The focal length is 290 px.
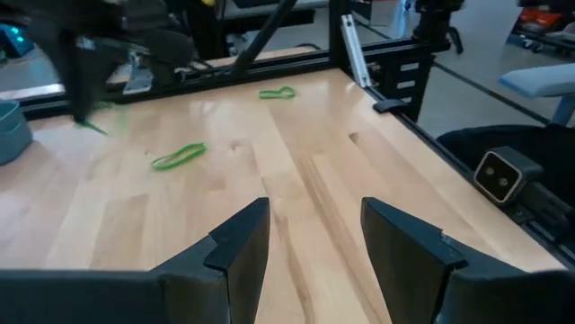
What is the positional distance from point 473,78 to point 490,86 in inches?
7.27

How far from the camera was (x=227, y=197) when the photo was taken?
1.134 ft

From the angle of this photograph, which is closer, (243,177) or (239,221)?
(239,221)

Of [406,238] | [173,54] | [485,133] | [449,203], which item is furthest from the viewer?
[485,133]

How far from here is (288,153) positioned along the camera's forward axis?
406 mm

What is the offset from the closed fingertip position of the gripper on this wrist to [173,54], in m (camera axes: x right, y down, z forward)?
(-0.116, -0.119, 0.154)

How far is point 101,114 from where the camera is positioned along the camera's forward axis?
535 millimetres

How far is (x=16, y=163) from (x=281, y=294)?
1.486 feet

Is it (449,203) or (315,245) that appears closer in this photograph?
(315,245)

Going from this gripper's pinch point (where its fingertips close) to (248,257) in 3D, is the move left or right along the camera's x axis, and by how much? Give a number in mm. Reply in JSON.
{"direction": "left", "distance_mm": 21}

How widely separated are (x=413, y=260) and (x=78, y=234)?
0.362 meters

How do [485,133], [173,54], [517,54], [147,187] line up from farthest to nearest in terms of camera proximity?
[517,54]
[485,133]
[147,187]
[173,54]

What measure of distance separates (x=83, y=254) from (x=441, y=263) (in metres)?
0.345

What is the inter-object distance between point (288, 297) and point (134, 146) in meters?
0.340

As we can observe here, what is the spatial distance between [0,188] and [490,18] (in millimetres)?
4053

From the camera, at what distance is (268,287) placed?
0.255m

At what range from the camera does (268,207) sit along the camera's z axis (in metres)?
0.099

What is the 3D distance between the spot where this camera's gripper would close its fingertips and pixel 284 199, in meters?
0.230

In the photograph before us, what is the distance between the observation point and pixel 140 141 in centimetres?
45.5

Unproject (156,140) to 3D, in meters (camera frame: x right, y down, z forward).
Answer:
(-0.209, -0.038, 0.454)

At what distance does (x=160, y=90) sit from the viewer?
0.565 metres

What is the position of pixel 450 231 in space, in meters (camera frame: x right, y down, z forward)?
(0.160, 0.066, 0.288)

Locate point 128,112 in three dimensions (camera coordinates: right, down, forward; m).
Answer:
(-0.298, -0.097, 0.535)

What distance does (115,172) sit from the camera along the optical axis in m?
0.397

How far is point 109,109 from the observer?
549mm

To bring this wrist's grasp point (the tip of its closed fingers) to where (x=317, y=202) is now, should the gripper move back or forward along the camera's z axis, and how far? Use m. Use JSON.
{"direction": "forward", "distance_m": 0.220}

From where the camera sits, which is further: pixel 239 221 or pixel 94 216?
pixel 94 216
